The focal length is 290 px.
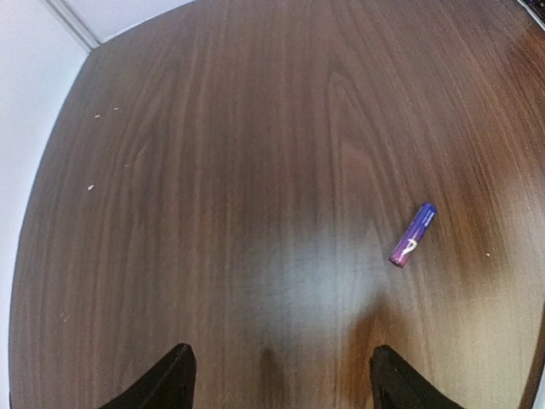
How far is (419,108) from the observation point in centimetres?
19.7

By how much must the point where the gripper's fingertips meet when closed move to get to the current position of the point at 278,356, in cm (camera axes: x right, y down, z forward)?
(-0.2, 3.6, 6.9)

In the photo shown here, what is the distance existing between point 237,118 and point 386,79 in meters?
0.133

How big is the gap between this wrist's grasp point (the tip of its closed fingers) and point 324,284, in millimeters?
83

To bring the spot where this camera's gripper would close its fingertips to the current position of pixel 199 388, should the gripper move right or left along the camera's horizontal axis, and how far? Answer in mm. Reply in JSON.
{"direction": "left", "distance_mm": 56}

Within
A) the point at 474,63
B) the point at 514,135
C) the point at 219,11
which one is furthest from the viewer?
the point at 219,11

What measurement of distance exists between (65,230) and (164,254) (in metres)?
0.153

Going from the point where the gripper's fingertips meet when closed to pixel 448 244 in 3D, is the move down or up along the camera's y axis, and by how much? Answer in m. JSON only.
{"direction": "up", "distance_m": 0.033}

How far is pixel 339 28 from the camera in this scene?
0.822ft

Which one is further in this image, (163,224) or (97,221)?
(97,221)

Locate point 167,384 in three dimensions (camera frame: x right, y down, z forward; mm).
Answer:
(-33, 50, 70)

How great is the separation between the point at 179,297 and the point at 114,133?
211mm

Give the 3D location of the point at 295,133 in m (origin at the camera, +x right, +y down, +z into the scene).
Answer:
(0.012, -0.061, 0.215)

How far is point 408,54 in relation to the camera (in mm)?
218

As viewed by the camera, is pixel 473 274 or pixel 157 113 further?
pixel 157 113

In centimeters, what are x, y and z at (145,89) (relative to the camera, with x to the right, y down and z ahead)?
(-16.0, -14.6, 29.4)

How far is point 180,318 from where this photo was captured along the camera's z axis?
18.6 cm

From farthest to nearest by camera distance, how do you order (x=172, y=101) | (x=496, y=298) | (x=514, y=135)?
(x=172, y=101) → (x=514, y=135) → (x=496, y=298)

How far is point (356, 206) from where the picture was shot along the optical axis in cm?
18.3

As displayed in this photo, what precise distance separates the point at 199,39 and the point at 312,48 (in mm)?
155

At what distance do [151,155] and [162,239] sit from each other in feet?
0.289

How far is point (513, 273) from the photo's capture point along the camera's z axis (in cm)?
14.0

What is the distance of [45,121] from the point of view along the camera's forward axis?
1.166 ft

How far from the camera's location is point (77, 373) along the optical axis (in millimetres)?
191

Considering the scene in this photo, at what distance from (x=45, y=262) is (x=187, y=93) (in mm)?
248

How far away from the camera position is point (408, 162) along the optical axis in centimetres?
18.4

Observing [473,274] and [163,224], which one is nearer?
[473,274]
